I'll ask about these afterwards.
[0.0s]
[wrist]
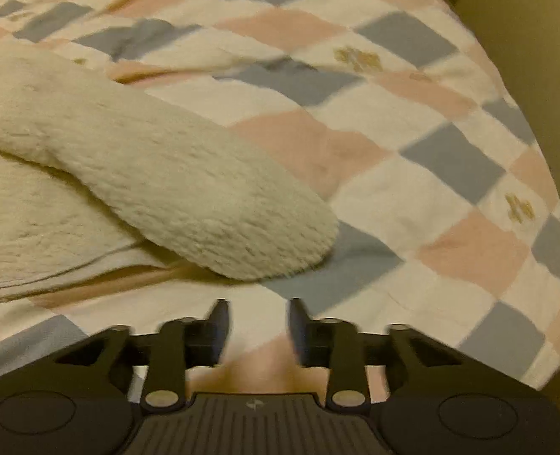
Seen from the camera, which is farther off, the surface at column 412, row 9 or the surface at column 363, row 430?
the surface at column 412, row 9
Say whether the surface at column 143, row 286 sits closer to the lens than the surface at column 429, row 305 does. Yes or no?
yes
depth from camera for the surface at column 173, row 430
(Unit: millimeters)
47 millimetres
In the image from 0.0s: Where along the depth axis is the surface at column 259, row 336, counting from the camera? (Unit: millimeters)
259 millimetres
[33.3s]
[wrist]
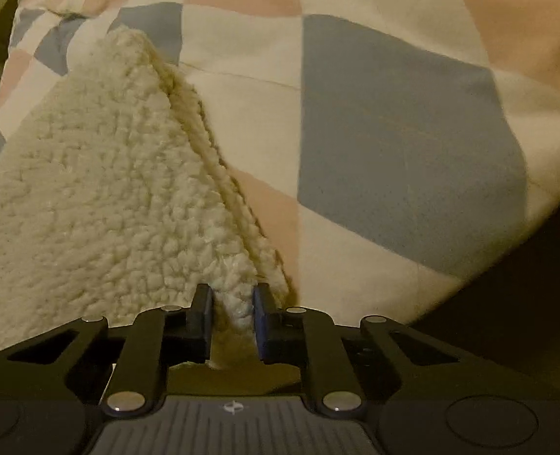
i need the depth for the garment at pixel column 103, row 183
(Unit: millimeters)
187 millimetres
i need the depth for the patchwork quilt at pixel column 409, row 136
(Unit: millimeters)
187 millimetres
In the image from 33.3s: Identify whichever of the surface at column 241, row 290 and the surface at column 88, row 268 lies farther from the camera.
the surface at column 88, row 268
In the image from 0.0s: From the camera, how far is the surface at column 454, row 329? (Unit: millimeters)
282 millimetres
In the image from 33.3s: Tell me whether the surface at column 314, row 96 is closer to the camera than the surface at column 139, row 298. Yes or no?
no
